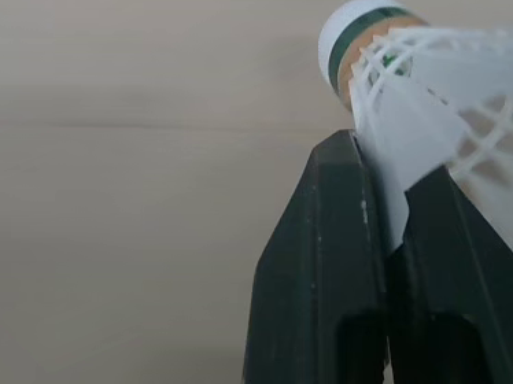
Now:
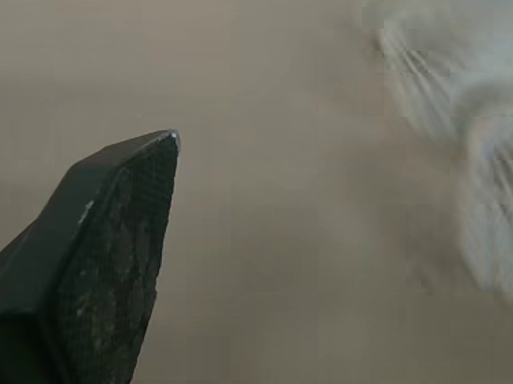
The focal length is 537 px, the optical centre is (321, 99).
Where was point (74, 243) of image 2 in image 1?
on the gripper
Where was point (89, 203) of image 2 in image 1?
on the gripper
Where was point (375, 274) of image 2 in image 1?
out of view
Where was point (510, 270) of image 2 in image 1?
out of view
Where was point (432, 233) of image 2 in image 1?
out of view
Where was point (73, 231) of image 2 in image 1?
on the gripper
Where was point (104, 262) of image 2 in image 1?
on the gripper
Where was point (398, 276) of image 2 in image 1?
out of view
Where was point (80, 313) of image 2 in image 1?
on the gripper
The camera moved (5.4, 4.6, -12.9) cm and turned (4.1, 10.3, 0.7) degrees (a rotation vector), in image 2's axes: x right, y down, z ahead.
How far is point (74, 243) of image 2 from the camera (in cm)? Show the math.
Match in image 1: it moves with the camera, so can't triangulate
Estimated depth ≈ 6.1 cm
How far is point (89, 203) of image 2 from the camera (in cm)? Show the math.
Match in image 1: it moves with the camera, so can't triangulate
Estimated depth ≈ 6.7 cm
